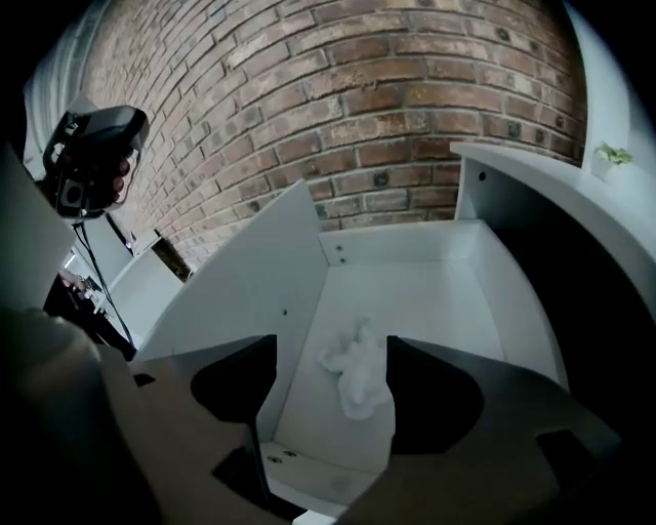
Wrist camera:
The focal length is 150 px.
Q1. Checking: how far is the open white drawer seen at (420, 291) from my camera right now, in mm?
A1. 236

Q2. What is the depth value of the spot at (407, 322), in mm?
A2. 208

Q3. Tell me if the spot at (435, 323) is beyond 300 mm from the camera. True or false?
A3. False.

Q4. Farther one, the spot at (224, 287) or the spot at (312, 342)?
A4. spot at (312, 342)

Q5. Report the depth value at the spot at (429, 190). Use mm.
A5. 318

Q6. How far is the open white drawer seen at (420, 291) from the spot at (458, 253), in mm?
A6. 105

